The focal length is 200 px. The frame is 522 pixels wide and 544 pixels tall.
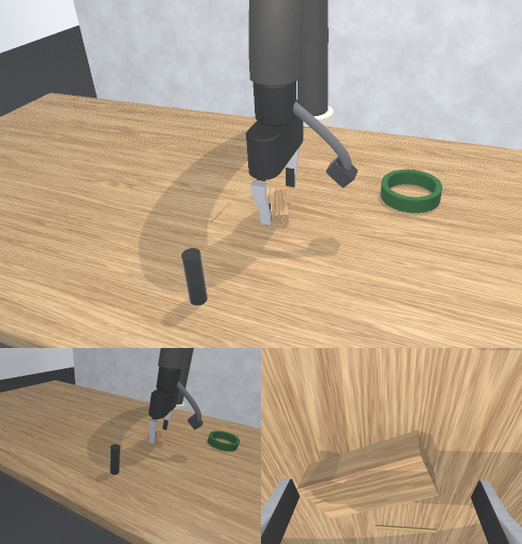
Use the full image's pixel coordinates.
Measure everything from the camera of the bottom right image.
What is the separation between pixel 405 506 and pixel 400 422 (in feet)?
0.28

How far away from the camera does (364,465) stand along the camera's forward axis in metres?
0.11

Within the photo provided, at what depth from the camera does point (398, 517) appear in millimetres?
178

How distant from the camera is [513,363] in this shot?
0.09 meters

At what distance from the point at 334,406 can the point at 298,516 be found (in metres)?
0.13

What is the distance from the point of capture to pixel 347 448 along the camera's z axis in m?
0.12

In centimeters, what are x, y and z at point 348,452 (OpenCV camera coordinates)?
(-2.7, 0.4, 12.4)

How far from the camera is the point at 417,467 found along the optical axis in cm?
10.3

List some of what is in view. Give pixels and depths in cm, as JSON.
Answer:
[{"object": "block", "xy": [371, 477], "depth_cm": 10.9}]

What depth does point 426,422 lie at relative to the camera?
0.11 meters

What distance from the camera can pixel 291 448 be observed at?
12.4 cm

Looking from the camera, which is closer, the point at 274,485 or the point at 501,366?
the point at 501,366

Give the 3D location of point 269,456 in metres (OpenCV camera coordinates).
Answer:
(-0.080, 0.007, 0.129)

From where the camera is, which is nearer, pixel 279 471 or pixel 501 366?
pixel 501 366

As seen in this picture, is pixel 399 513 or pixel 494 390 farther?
pixel 399 513

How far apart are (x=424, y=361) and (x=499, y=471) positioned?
0.305ft

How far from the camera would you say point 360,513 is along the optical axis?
0.572 ft

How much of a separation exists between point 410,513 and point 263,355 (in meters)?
0.15
